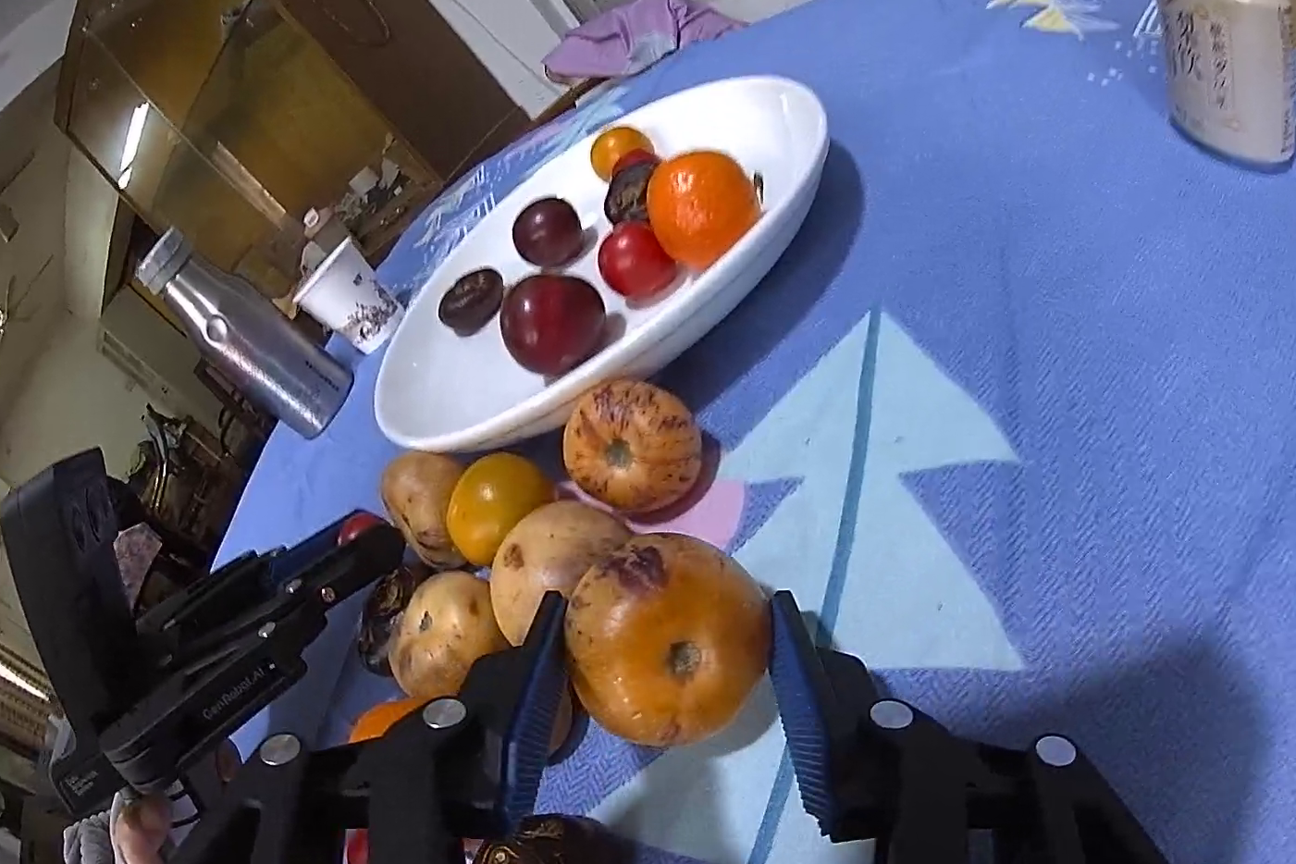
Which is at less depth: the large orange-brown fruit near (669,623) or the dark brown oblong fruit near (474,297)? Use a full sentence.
Between the large orange-brown fruit near (669,623) and the dark brown oblong fruit near (474,297), the one more in the foreground is the large orange-brown fruit.

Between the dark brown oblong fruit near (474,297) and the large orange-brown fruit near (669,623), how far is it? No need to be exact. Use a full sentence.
A straight line from the large orange-brown fruit near (669,623) to the dark brown oblong fruit near (474,297) would be 25 cm long.

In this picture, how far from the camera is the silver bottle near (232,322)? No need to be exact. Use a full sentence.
From the lens, the silver bottle near (232,322) is about 33 cm away.

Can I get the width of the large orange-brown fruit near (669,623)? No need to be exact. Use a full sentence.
The span of the large orange-brown fruit near (669,623) from edge to edge is 4 cm.

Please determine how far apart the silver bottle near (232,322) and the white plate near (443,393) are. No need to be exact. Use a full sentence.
The distance of the silver bottle near (232,322) from the white plate near (443,393) is about 24 cm.

